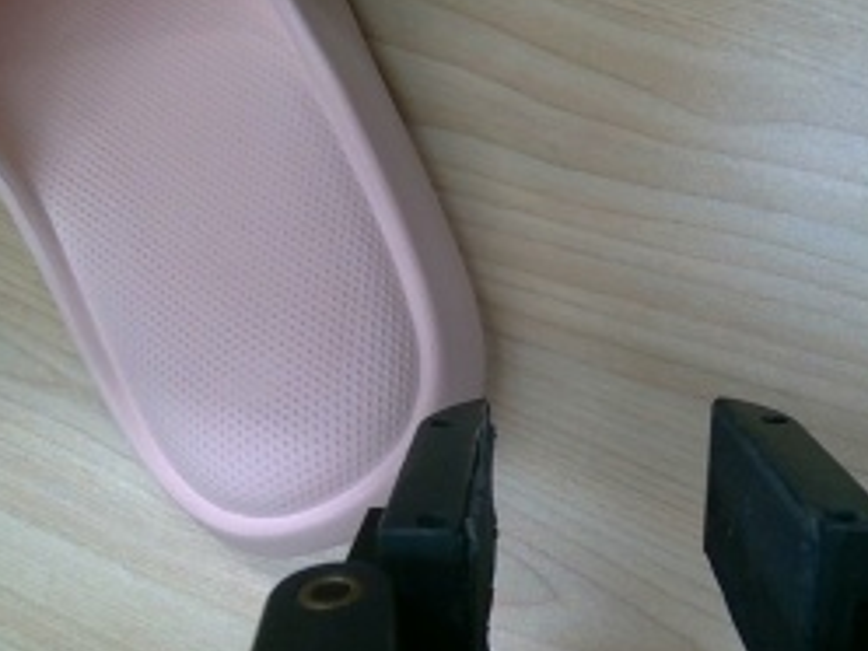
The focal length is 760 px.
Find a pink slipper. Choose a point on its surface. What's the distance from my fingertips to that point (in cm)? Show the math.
Where the fingertips would meet: pixel (598, 450), depth ≈ 11.2 cm
Pink slipper: pixel (169, 117), depth ≈ 17.3 cm
Forward = object depth − fingertip depth = 17.3 − 11.2 = 6.1 cm
Right of the fingertips ≈ -9.3 cm
Down from the fingertips ≈ -7.2 cm
Total distance = √(forward² + right² + down²) = √(6.1² + (-9.3)² + (-7.2)²) = 13.2 cm
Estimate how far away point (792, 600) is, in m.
0.075
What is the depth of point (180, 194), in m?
0.170
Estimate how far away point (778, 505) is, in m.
0.079
